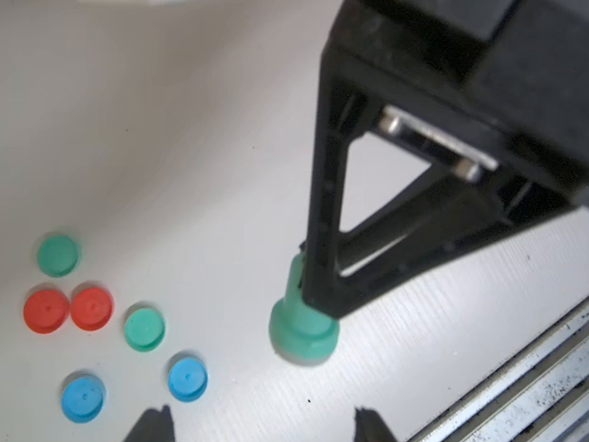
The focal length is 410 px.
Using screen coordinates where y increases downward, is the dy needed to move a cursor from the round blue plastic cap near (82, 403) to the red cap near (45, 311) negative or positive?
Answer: Negative
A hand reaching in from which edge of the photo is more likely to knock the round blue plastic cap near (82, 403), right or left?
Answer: Left
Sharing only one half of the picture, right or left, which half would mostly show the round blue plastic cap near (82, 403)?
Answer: Left
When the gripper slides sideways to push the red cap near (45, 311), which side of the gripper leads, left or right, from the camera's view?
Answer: Left
